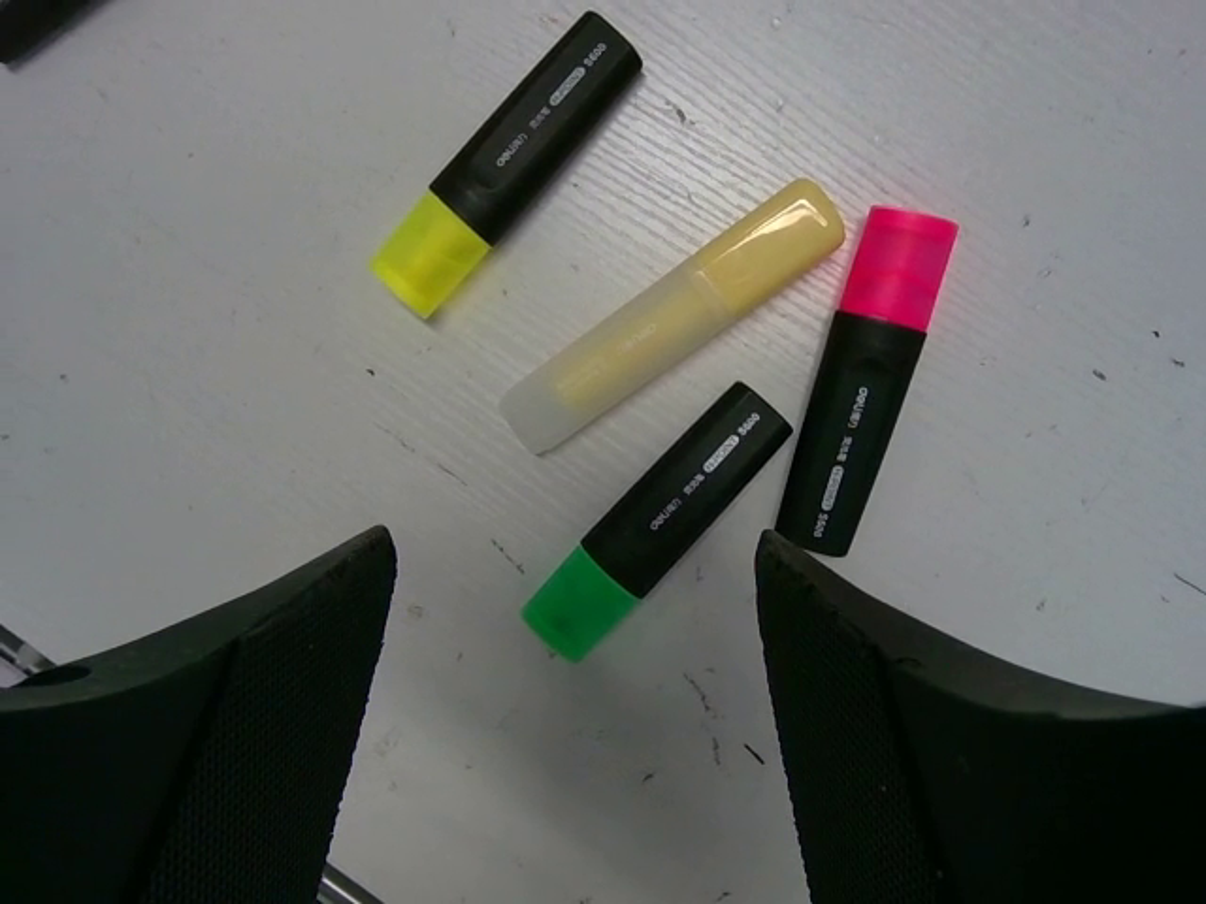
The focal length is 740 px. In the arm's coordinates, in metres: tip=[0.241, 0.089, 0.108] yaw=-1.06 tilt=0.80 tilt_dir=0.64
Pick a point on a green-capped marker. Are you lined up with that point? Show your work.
Green-capped marker: pixel (658, 518)
Spot straight below the gripper: (620, 489)
Offset right in the image ~ 0.013 m
Offset up in the image ~ -0.009 m
Image right, in the arm's axes = (cos(yaw), sin(yaw)) = (cos(-1.06), sin(-1.06)) = (0.489, -0.872)
Image up, in the arm's axes = (-sin(yaw), cos(yaw)) = (0.872, 0.489)
Move = offset right * image right + offset up * image up = 0.013 * (0.489, -0.872) + (-0.009) * (0.872, 0.489) = (-0.001, -0.016) m
Goal = tip + move = (0.241, 0.089) + (-0.001, -0.016) = (0.240, 0.073) m
Length of the move = sqrt((-0.001)**2 + (-0.016)**2) = 0.016 m
Lined up (within 0.02 m)? 0.016 < 0.02, so yes
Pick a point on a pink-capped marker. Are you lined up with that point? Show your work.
Pink-capped marker: pixel (869, 377)
Spot straight below the gripper: (620, 489)
Offset right in the image ~ 0.075 m
Offset up in the image ~ 0.035 m
Image right, in the arm's axes = (cos(yaw), sin(yaw)) = (cos(-1.06), sin(-1.06)) = (0.489, -0.872)
Image up, in the arm's axes = (-sin(yaw), cos(yaw)) = (0.872, 0.489)
Move = offset right * image right + offset up * image up = 0.075 * (0.489, -0.872) + 0.035 * (0.872, 0.489) = (0.067, -0.048) m
Goal = tip + move = (0.241, 0.089) + (0.067, -0.048) = (0.308, 0.041) m
Length of the move = sqrt(0.067**2 + (-0.048)**2) = 0.082 m
Lined up (within 0.02 m)? 0.082 >= 0.02, so no
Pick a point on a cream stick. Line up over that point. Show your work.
Cream stick: pixel (669, 313)
Spot straight below the gripper: (620, 489)
Offset right in the image ~ 0.016 m
Offset up in the image ~ 0.054 m
Image right, in the arm's axes = (cos(yaw), sin(yaw)) = (cos(-1.06), sin(-1.06)) = (0.489, -0.872)
Image up, in the arm's axes = (-sin(yaw), cos(yaw)) = (0.872, 0.489)
Move = offset right * image right + offset up * image up = 0.016 * (0.489, -0.872) + 0.054 * (0.872, 0.489) = (0.055, 0.012) m
Goal = tip + move = (0.241, 0.089) + (0.055, 0.012) = (0.296, 0.101) m
Length of the move = sqrt(0.055**2 + 0.012**2) = 0.056 m
Lined up before moving (within 0.02 m)? 0.056 >= 0.02, so no
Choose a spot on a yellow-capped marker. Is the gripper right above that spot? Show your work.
Yellow-capped marker: pixel (509, 161)
Spot straight below the gripper: (620, 489)
Offset right in the image ~ -0.033 m
Offset up in the image ~ 0.100 m
Image right, in the arm's axes = (cos(yaw), sin(yaw)) = (cos(-1.06), sin(-1.06)) = (0.489, -0.872)
Image up, in the arm's axes = (-sin(yaw), cos(yaw)) = (0.872, 0.489)
Move = offset right * image right + offset up * image up = -0.033 * (0.489, -0.872) + 0.100 * (0.872, 0.489) = (0.071, 0.078) m
Goal = tip + move = (0.241, 0.089) + (0.071, 0.078) = (0.312, 0.167) m
Length of the move = sqrt(0.071**2 + 0.078**2) = 0.105 m
Lined up (within 0.02 m)? 0.105 >= 0.02, so no
